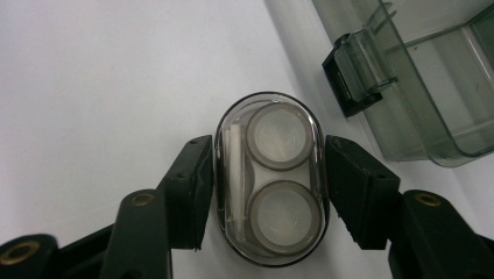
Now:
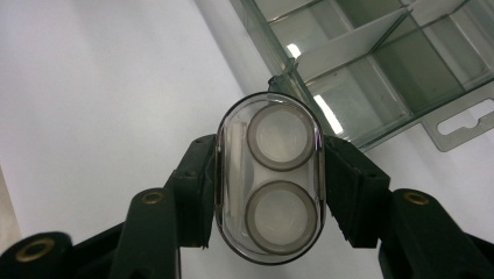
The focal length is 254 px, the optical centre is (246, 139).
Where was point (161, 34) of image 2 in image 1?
out of view
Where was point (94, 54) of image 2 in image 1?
out of view
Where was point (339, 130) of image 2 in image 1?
hidden
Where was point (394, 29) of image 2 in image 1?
out of view
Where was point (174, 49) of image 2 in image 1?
out of view
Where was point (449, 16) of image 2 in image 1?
out of view
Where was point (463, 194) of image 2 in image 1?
out of view
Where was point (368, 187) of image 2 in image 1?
on the gripper
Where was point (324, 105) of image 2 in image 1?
hidden
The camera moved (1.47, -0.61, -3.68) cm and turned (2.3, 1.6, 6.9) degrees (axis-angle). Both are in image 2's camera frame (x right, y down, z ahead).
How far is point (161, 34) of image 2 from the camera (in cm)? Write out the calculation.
Match in image 1: out of view, so can't triangulate
Estimated depth ≈ 16.7 cm
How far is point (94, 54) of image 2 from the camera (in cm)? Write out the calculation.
Match in image 1: out of view, so can't triangulate
Estimated depth ≈ 16.4 cm
